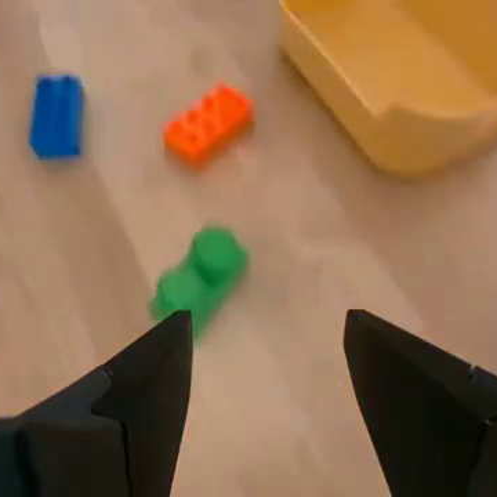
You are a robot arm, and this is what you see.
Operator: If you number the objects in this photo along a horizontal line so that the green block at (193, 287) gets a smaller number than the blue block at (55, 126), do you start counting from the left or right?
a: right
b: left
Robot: a
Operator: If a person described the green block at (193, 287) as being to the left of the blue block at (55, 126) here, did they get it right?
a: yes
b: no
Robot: b
